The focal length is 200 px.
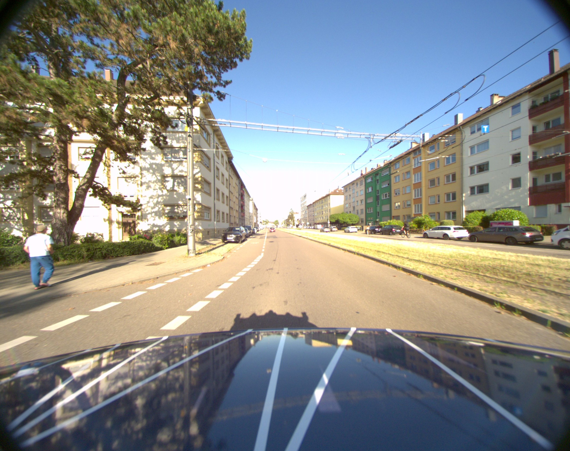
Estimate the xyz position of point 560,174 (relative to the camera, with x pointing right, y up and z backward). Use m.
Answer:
(27.44, 5.30, -19.99)

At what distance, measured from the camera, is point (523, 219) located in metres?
20.5

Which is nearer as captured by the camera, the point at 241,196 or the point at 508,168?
the point at 508,168

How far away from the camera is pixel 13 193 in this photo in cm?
2031

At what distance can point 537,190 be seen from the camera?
68.3 ft

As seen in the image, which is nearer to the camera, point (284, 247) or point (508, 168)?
point (284, 247)

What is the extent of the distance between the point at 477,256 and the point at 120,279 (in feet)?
43.4

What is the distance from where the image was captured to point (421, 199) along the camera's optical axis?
3601cm

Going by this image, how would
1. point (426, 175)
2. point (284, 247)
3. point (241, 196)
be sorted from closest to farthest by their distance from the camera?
point (284, 247), point (426, 175), point (241, 196)

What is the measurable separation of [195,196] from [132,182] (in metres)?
6.97

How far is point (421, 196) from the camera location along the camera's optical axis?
36012mm

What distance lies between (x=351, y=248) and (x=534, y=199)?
2481 cm

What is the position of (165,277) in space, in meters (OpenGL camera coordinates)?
(-4.23, -1.74, -7.03)

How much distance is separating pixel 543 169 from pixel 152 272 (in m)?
36.0

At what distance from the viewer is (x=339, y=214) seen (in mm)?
61031

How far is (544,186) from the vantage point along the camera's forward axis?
2018 cm

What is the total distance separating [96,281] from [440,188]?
1625 inches

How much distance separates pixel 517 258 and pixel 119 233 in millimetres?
29689

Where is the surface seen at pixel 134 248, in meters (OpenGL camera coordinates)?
(-8.21, -1.15, -10.87)

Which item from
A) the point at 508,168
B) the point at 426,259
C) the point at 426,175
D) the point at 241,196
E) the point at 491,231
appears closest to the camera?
the point at 426,259

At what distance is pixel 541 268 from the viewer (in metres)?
5.90

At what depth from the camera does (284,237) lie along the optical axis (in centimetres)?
2726

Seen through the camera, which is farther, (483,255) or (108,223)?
(108,223)
